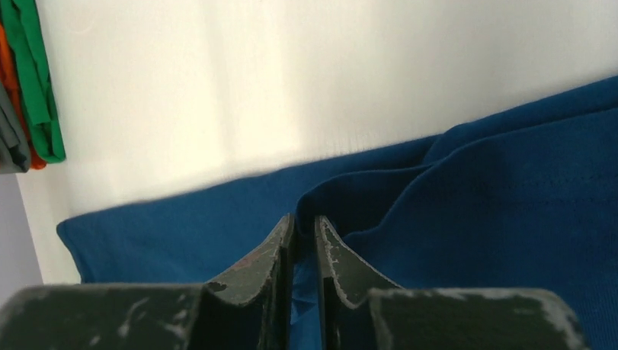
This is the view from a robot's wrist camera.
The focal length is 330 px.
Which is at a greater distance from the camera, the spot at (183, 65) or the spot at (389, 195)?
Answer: The spot at (183, 65)
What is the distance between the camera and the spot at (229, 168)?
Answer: Around 21.3 cm
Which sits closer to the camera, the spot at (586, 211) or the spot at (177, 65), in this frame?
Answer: The spot at (586, 211)
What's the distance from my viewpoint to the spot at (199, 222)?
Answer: Around 23.9 cm
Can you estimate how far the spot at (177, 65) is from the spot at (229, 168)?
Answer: Around 8.3 cm
